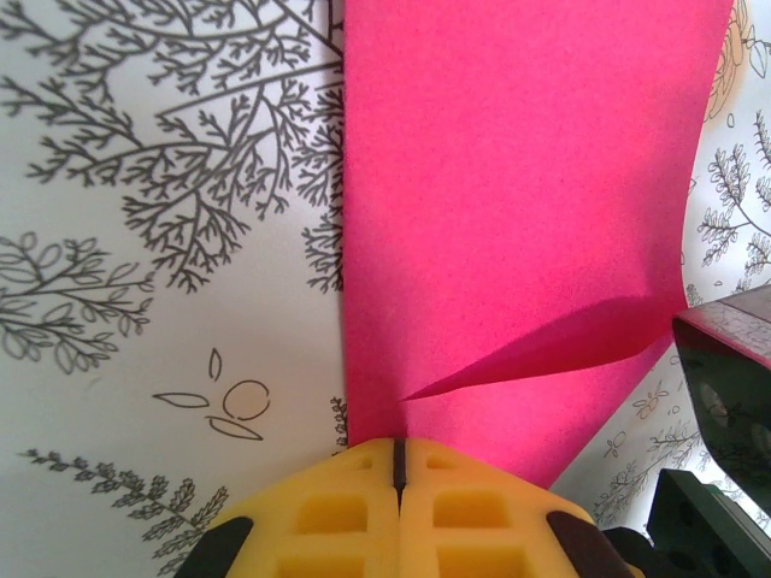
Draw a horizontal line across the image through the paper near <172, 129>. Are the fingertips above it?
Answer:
no
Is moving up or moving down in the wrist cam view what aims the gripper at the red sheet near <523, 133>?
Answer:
up
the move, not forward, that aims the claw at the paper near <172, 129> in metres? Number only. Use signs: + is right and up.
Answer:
(-0.029, 0.065)
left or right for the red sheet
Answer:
right
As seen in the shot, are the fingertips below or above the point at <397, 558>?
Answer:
above
